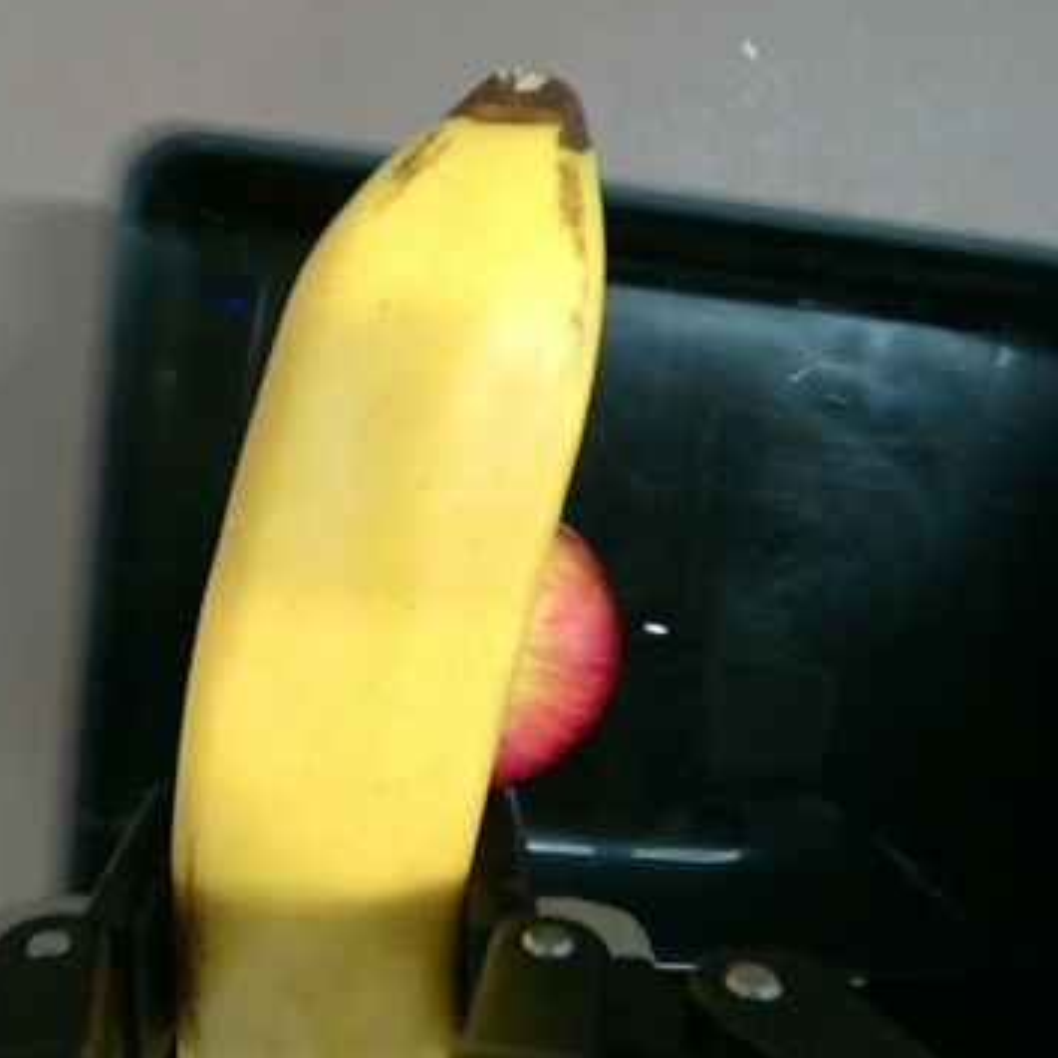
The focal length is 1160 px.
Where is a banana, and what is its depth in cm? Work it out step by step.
Pixel: (413, 428)
Edge pixels: (209, 581), (522, 647)
Span in pixels = √((522 − 209)² + (647 − 581)²) = 320 px
Actual span ≈ 3.5 cm
Distance from the camera = focal length × actual span ÷ span in pixels = 1160 × 3.5 ÷ 320 = 12.7 cm
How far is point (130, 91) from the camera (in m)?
0.308
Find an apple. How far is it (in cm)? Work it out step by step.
Pixel: (566, 667)
Edge pixels: (539, 768), (597, 564)
Span in pixels = √((597 − 539)² + (768 − 564)²) = 212 px
Actual span ≈ 5.2 cm
Distance from the camera = focal length × actual span ÷ span in pixels = 1160 × 5.2 ÷ 212 = 28.5 cm
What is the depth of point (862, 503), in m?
0.353
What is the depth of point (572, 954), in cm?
11.5
